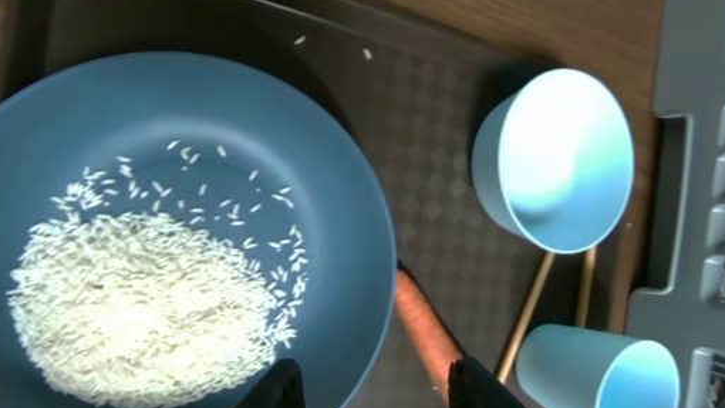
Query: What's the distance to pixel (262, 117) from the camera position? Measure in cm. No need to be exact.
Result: About 24 centimeters.
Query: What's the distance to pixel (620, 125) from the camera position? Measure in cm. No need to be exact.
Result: About 31 centimeters.
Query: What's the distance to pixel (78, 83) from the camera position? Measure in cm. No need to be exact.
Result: About 20 centimeters.
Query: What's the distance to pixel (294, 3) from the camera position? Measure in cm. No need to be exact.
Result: About 27 centimeters.
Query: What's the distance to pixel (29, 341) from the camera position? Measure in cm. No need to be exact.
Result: About 22 centimeters.
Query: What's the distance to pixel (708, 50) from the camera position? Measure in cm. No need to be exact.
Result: About 36 centimeters.
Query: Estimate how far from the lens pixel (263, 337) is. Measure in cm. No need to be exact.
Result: About 26 centimeters.
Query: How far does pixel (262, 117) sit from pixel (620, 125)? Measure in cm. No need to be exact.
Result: About 24 centimeters.
